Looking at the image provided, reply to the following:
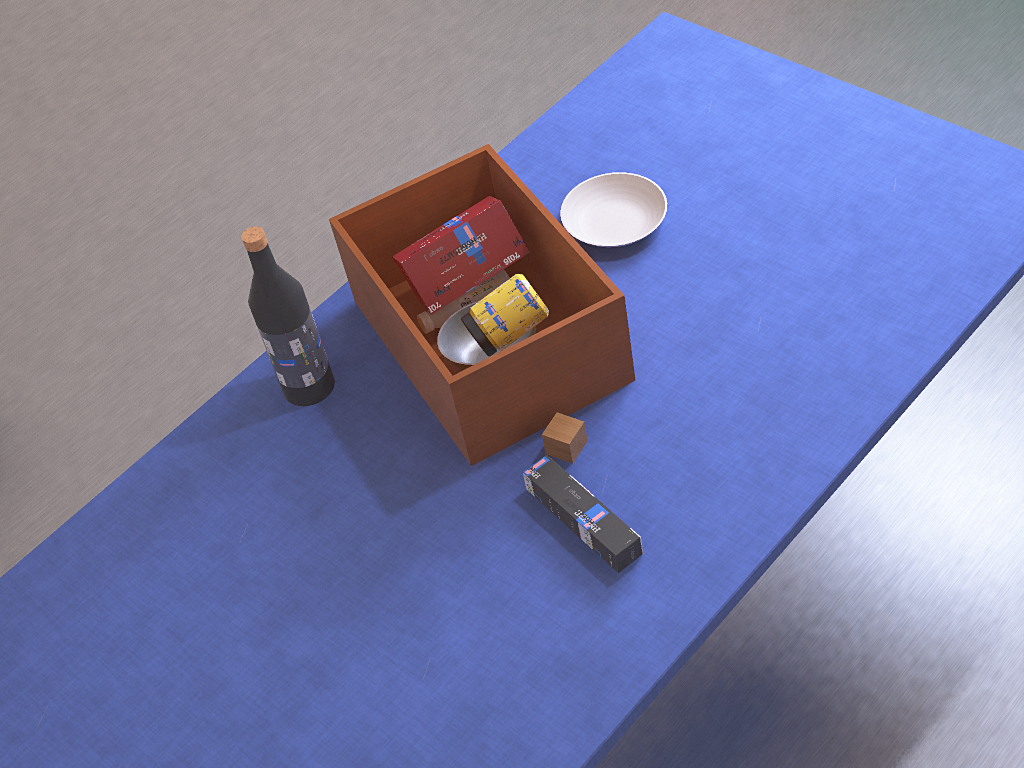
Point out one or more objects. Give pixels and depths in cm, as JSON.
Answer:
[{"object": "jar", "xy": [505, 315], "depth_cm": 207.1}, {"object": "bottle", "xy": [286, 326], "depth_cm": 210.0}]

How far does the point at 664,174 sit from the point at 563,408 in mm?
500

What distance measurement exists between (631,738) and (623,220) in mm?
824

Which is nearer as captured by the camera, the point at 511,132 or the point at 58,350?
the point at 58,350

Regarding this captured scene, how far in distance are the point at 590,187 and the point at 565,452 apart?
1.691 feet

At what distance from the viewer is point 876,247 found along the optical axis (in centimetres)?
226.3

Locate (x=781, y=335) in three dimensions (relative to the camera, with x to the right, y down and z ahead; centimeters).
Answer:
(37.5, -6.7, 217.9)

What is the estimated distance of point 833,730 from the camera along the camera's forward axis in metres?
2.46

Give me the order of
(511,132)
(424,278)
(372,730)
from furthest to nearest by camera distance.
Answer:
(511,132), (424,278), (372,730)

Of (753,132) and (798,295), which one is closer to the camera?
(798,295)

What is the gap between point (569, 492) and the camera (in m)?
2.00

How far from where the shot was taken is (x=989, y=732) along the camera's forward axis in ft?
7.93

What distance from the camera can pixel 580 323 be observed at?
203.0cm

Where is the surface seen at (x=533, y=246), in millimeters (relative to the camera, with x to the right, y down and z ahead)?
(31, -200, 2275)

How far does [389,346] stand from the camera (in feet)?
7.39

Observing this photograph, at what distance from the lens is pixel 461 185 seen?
2.29 m

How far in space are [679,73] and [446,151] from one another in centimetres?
102.1

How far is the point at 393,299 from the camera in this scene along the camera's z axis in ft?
6.87
